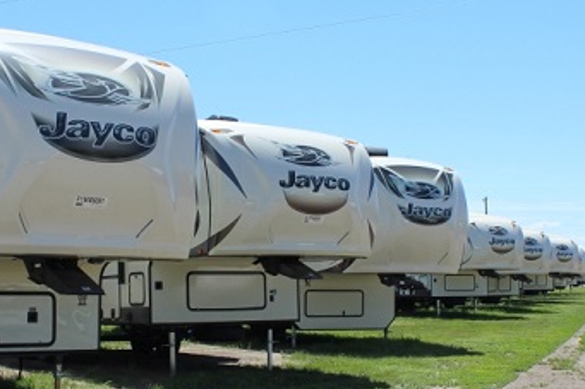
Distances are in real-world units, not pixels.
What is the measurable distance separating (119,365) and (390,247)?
16.0 feet

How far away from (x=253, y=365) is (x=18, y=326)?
6.24m

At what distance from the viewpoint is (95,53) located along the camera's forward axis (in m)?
8.28

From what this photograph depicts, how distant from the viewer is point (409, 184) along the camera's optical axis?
1706 centimetres

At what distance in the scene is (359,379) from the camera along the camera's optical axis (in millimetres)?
12931

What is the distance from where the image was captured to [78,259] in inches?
336

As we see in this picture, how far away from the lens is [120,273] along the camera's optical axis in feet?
43.6

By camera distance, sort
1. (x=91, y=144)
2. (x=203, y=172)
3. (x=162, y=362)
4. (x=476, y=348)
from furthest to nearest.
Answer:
(x=476, y=348)
(x=162, y=362)
(x=203, y=172)
(x=91, y=144)

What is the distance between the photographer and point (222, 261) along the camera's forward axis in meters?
13.3

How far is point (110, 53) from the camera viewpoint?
8419mm

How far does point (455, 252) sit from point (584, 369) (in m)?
3.49

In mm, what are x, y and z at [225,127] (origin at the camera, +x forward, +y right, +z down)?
(13015, -885, -878)

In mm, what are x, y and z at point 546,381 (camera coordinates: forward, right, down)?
(13270, 3387, 2503)

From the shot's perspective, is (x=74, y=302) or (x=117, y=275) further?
(x=117, y=275)

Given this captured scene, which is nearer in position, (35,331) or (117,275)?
(35,331)

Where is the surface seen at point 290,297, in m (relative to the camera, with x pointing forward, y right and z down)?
(13.90, -0.03, 1.46)

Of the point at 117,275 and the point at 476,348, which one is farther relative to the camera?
the point at 476,348

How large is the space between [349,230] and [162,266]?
2.60m

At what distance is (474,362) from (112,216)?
8906mm

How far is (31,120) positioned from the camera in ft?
24.9

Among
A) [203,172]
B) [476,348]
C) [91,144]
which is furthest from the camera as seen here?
[476,348]

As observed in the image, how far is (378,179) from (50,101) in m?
9.86

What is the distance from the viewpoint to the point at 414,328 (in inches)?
930
